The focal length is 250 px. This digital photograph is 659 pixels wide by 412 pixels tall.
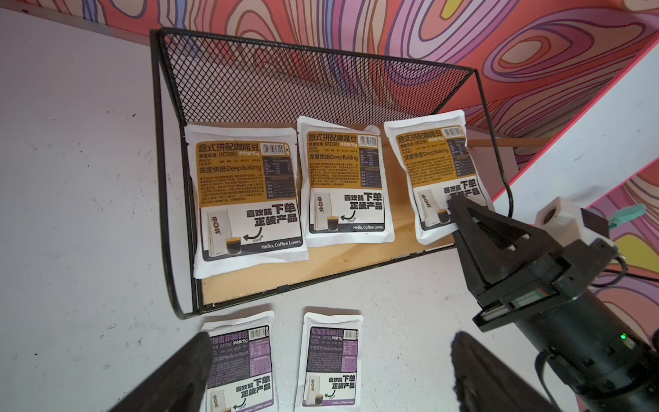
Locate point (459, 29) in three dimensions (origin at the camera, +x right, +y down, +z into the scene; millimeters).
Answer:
(231, -293, 437)

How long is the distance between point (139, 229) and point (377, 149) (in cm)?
32.2

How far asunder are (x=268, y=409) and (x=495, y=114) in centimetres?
76.3

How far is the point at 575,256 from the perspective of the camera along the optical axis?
0.178 m

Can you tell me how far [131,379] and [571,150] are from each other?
671 mm

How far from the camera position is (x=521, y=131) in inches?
27.59

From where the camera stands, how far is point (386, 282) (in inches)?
17.12

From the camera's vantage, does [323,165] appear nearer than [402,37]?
Yes

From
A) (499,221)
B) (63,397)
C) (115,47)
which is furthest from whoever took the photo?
(115,47)

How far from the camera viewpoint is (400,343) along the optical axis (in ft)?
1.357

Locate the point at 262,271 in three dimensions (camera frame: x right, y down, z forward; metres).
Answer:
(-0.057, 0.052, 0.209)

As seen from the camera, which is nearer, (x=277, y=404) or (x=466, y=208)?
(x=466, y=208)

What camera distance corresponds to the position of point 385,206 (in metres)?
0.254

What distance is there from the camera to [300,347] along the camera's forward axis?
0.359m

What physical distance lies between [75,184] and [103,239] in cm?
7.8

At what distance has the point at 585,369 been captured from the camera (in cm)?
17.6

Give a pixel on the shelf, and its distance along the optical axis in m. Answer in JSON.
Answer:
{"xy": [339, 266], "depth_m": 0.235}

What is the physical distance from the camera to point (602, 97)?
1.039 feet
